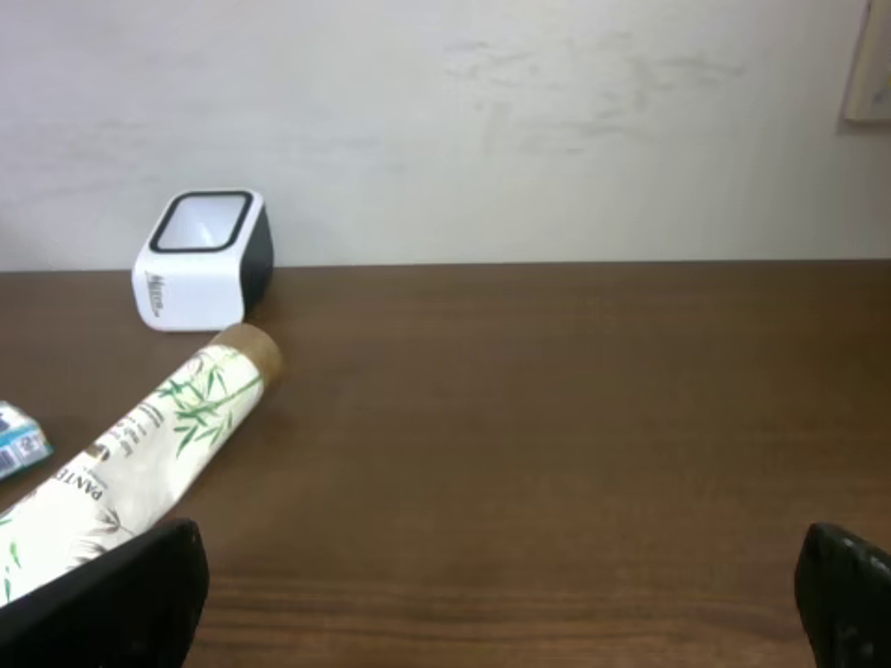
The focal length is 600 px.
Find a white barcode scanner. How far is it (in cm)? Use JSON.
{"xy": [203, 262], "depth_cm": 49.1}
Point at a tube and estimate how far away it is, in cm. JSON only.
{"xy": [121, 483], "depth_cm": 29.9}
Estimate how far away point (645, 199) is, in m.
0.603
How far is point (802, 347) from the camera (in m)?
0.477
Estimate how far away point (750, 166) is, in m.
0.586
